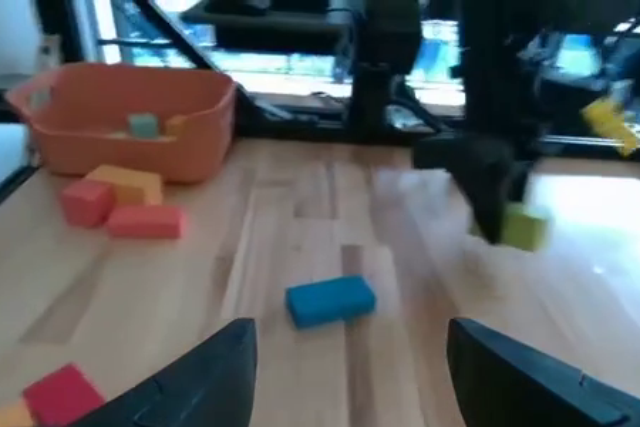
If a sheet were pulled sideways across the picture so it covered the blue block @ column 336, row 299 before the green block @ column 525, row 227, which side would it come from, right or left?
(A) right
(B) left
B

When passing the blue block @ column 336, row 299 over to the green block @ column 525, row 227, does the object travel leftward in the photo?
(A) no
(B) yes
A

With y measured upward from the image's bottom edge, which of the green block @ column 525, row 227 or the blue block @ column 336, row 299 comes first when sorting by y descending?
(A) the green block
(B) the blue block
A

